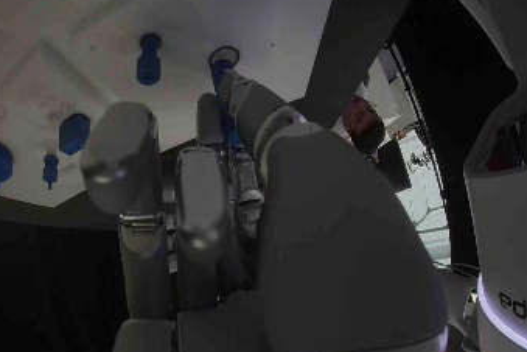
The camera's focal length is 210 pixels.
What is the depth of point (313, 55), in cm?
18.6
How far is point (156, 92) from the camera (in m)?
0.14
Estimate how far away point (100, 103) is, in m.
0.11
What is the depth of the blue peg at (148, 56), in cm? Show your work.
Real size ≈ 2.4 cm
Opposite edges: (148, 33), (148, 86)
Size in the image = 86 - 33 = 53 px
Depth = focal length * real size / size in the image = 210 * 2.4 / 53 = 9.5 cm
